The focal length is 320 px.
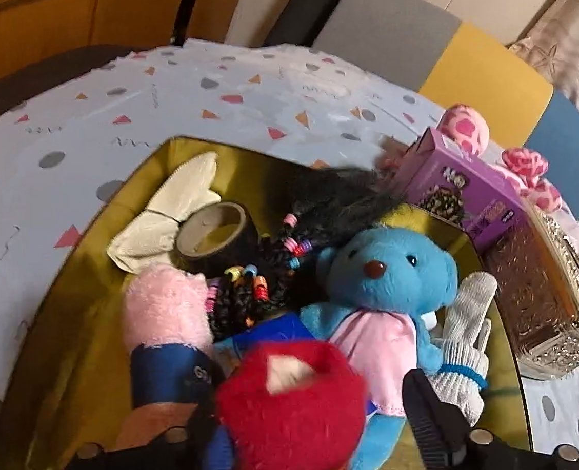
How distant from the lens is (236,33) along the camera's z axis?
1.212m

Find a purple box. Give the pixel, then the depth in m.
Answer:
(468,189), 0.252 m

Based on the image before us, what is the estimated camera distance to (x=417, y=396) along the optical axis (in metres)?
0.084

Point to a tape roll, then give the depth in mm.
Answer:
(217,236), 178 mm

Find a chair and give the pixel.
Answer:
(432, 41)

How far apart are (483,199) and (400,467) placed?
238mm

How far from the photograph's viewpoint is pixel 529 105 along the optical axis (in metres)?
0.730

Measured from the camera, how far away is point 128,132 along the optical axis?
30.9 centimetres

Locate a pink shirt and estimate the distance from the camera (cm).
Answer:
[383,355], 14.9 cm

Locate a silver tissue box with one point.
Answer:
(550,302)

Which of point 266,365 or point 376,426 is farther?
point 376,426

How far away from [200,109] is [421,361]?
376 mm

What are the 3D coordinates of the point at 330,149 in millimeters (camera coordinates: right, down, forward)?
(48, -108, 385)

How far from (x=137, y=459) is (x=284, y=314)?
106 mm

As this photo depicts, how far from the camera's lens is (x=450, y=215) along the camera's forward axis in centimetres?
27.4

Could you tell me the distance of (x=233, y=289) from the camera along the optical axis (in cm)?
15.3

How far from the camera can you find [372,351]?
5.92 inches

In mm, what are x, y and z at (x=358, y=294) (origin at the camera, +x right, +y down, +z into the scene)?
(35, 30, 155)

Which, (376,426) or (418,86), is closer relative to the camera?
(376,426)

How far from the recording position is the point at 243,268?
0.532 ft

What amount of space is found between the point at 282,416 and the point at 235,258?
0.307ft

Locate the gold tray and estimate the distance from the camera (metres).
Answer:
(63, 302), 0.124 metres

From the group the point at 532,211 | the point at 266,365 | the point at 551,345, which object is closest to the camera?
the point at 266,365
